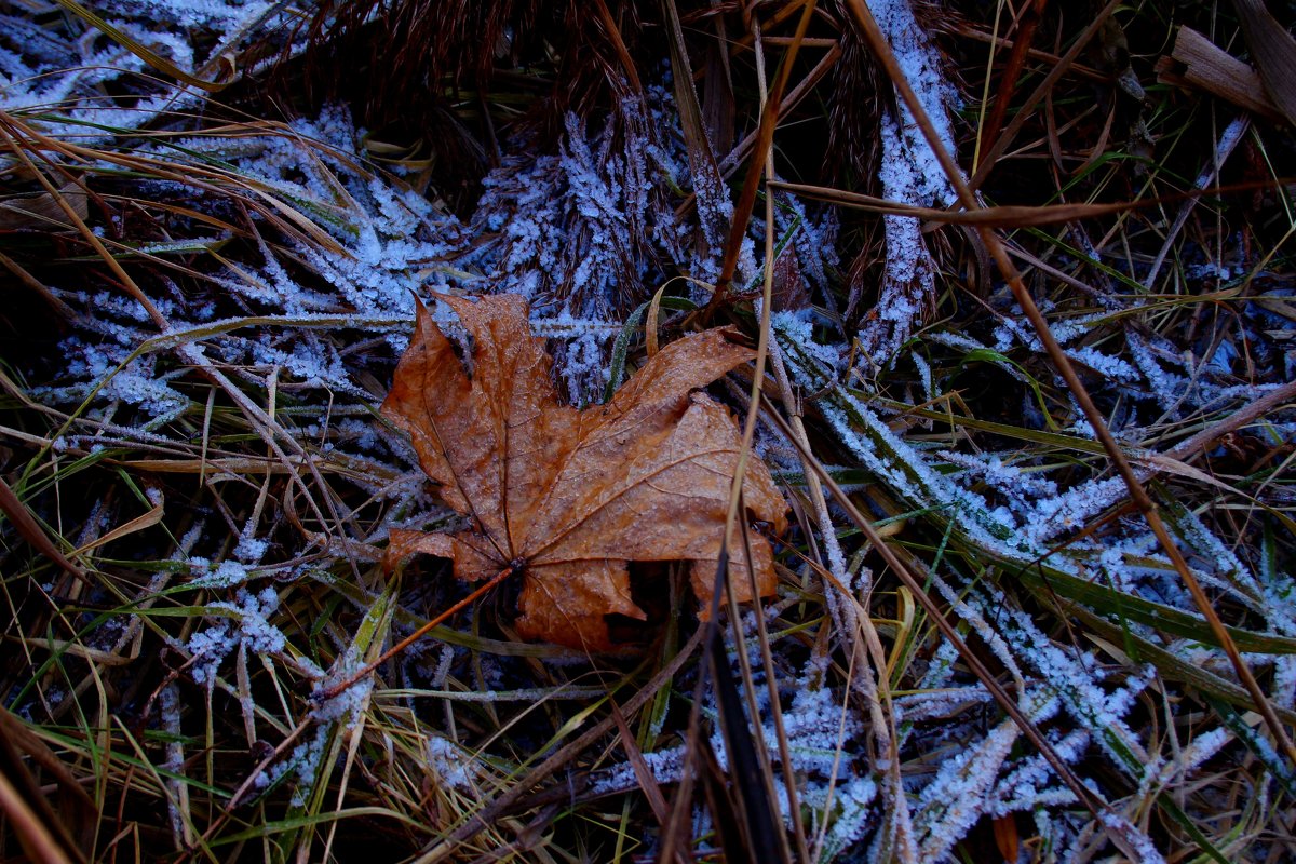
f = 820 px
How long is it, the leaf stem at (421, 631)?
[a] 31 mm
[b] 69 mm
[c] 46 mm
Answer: b
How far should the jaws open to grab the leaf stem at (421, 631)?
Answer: 2 mm
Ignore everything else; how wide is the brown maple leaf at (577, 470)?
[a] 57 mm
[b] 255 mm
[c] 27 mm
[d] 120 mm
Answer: d
